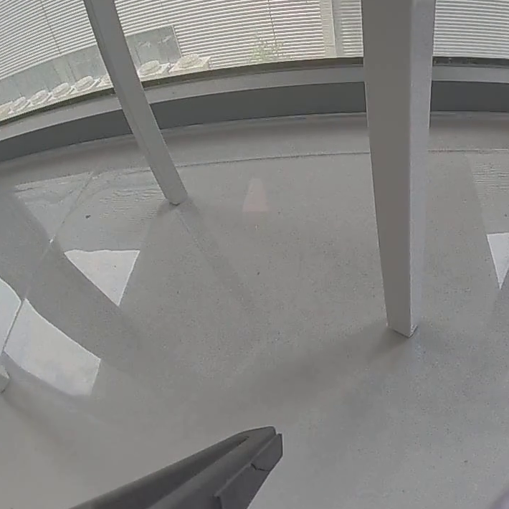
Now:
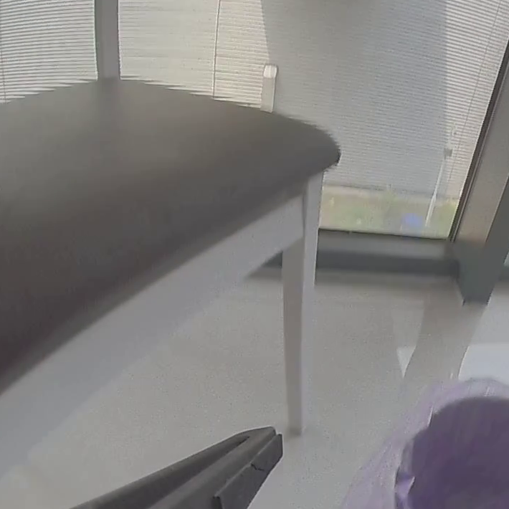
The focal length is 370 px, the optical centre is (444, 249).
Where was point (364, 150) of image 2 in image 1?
out of view
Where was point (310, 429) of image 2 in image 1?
[424, 328]
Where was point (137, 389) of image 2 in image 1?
[165, 292]
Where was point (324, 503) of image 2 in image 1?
[453, 453]
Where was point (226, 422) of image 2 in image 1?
[292, 328]
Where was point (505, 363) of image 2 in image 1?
out of view
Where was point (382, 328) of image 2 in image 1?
out of view
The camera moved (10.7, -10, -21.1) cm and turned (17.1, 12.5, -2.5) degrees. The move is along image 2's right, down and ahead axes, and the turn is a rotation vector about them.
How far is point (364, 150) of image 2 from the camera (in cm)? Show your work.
In image 1: out of view, so can't triangulate
Estimated depth: about 73.9 cm
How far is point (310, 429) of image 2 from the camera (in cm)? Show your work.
In image 1: (424, 328)
Lens distortion: too large to triangulate
Estimated depth: about 52.0 cm
